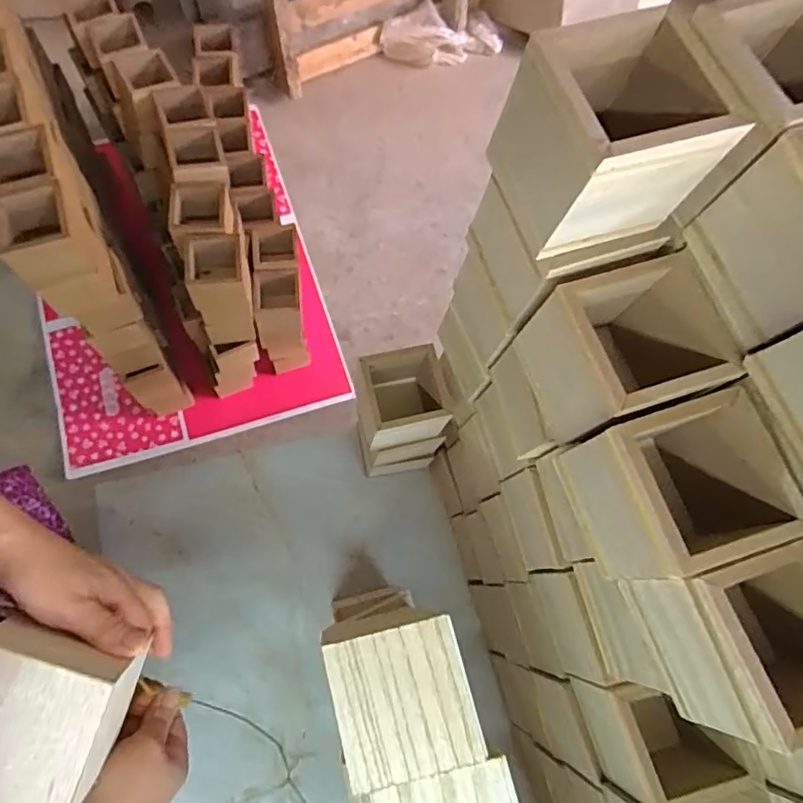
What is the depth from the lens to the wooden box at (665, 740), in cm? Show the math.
Edges: (571, 678), (707, 802)
Physical size parallel to the image plane ≈ 17.2 cm
Size in the image = sqrt((707 - 571)^2 + (802 - 678)^2) = 184 px
Focal length ≈ 560 px
Distance from the camera = focal length * physical size / size in the image = 560 * 17.2 / 184 = 52.3 cm
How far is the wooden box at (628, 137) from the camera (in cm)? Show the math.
Edges: (499, 184), (723, 74)
Physical size parallel to the image plane ≈ 15.0 cm
Size in the image = sqrt((723 - 499)^2 + (184 - 74)^2) = 250 px
Distance from the camera = focal length * physical size / size in the image = 560 * 15.0 / 250 = 33.6 cm
